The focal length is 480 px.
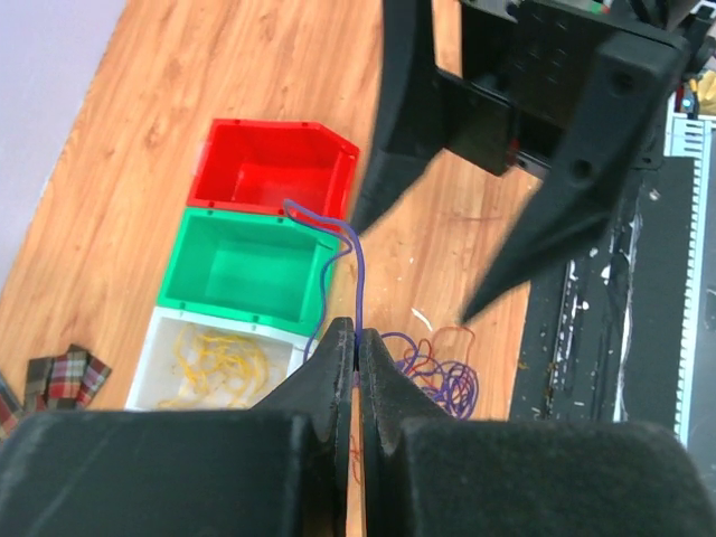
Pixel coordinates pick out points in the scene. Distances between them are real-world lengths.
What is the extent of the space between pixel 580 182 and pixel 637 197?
1.429 ft

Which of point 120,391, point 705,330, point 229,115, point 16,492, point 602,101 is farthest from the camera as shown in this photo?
point 229,115

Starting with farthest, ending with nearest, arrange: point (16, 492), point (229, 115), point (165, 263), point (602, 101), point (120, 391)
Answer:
point (229, 115)
point (165, 263)
point (120, 391)
point (602, 101)
point (16, 492)

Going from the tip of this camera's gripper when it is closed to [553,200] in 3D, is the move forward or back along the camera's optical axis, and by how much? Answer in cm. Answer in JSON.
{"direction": "forward", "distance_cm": 3.5}

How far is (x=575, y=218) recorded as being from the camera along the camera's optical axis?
198 mm

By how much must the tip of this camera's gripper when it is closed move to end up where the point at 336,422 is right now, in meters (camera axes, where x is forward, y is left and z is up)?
(-0.073, 0.003, -0.004)

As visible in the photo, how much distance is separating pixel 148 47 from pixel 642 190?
740mm

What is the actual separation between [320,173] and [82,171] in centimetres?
37.3

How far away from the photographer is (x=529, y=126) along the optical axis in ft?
0.78

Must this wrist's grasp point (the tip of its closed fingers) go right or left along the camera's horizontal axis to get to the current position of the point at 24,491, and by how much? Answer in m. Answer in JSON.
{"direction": "left", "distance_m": 0.021}

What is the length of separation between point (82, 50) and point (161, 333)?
50.4 cm

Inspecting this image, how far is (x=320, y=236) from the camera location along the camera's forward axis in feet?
1.82

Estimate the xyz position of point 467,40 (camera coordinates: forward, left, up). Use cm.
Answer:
(21.7, -4.9, 10.2)

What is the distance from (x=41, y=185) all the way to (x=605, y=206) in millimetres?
779

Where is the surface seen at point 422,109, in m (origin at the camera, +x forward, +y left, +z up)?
(0.232, -0.031, 0.076)

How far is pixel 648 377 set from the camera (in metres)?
0.49

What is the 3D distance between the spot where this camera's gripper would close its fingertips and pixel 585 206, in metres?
0.11

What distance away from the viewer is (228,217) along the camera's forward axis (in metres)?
0.55

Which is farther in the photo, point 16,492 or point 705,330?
point 705,330

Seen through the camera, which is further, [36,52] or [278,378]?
[36,52]

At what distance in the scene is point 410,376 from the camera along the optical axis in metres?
0.54

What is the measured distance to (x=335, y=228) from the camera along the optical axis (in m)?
0.57

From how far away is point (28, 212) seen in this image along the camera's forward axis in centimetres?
70.4

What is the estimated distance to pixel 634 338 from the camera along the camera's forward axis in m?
0.50

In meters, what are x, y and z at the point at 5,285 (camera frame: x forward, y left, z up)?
(0.685, 0.506, -0.025)

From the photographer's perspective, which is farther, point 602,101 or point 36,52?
point 36,52

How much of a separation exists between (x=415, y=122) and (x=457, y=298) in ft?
1.14
